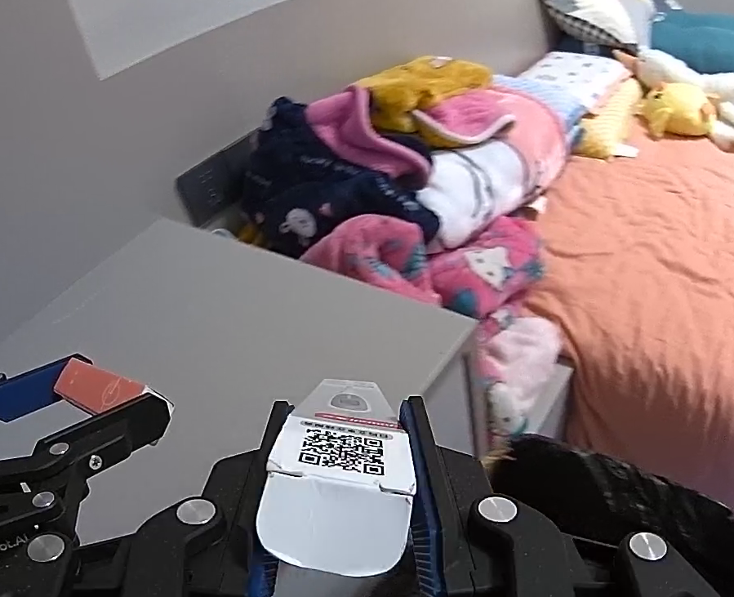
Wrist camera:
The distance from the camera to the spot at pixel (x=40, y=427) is 37 centimeters.
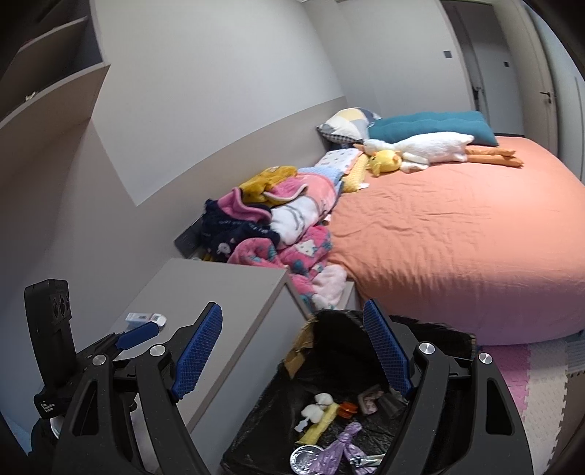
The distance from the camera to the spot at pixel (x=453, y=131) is 109 centimeters.
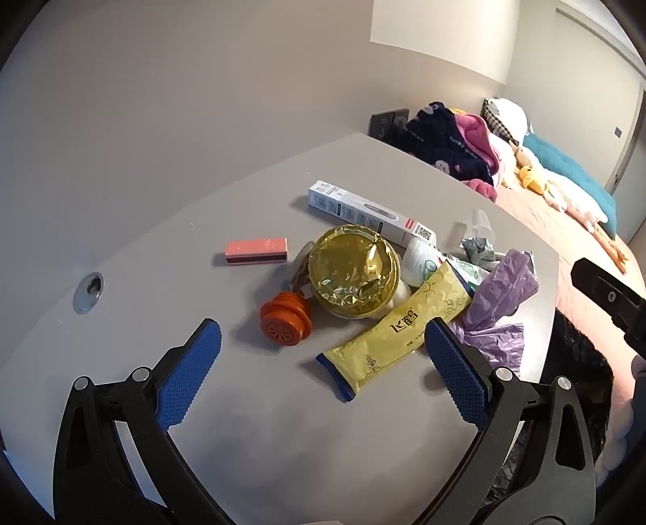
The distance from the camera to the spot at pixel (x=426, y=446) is 15 centimeters.
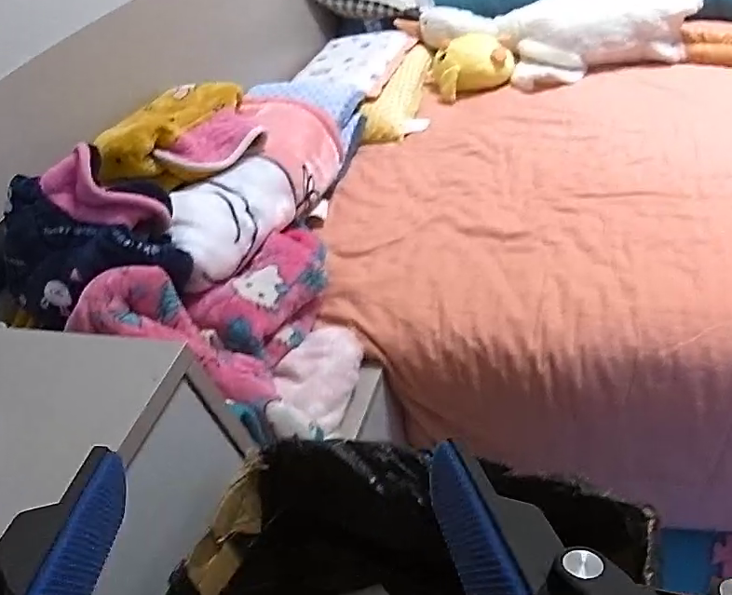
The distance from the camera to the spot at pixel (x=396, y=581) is 48 centimeters.
